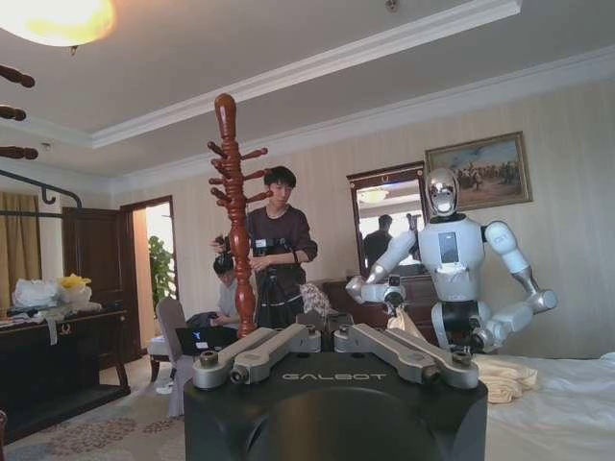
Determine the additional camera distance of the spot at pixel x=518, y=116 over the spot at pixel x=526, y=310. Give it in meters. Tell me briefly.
My estimate is 1.59 m.
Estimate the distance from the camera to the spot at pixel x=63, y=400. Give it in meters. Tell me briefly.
Somewhere near 3.24 m.
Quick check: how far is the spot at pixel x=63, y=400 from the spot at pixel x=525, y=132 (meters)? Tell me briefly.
Somewhere around 4.61 m.
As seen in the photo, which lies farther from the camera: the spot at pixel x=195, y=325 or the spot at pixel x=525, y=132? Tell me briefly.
The spot at pixel x=195, y=325 is further away.
